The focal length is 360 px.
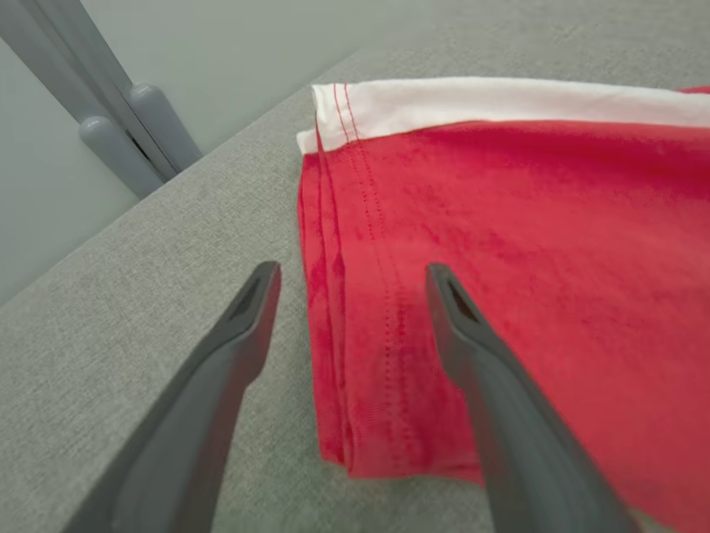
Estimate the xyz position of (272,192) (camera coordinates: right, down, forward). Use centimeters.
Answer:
(-4.4, -4.0, 19.3)

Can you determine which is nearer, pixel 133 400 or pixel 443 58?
pixel 133 400

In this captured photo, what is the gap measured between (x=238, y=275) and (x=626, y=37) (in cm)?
27.9

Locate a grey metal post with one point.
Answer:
(115,126)

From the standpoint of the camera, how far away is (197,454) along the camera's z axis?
0.203 ft

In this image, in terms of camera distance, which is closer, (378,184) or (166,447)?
(166,447)

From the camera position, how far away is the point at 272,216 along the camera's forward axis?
7.21 inches

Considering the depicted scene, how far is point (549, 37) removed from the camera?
0.234 m

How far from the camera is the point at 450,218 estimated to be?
15.4 cm

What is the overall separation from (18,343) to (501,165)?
0.241m

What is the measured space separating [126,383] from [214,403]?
101mm

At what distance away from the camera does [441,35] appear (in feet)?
0.844

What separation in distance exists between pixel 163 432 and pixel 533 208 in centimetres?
14.8

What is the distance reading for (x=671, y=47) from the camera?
0.714 ft

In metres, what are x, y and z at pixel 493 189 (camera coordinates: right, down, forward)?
(0.060, -0.034, 0.159)

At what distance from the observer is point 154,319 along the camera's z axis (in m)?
0.158

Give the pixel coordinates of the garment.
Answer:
(567, 259)

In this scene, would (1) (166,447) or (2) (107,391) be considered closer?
(1) (166,447)

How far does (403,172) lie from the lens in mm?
171
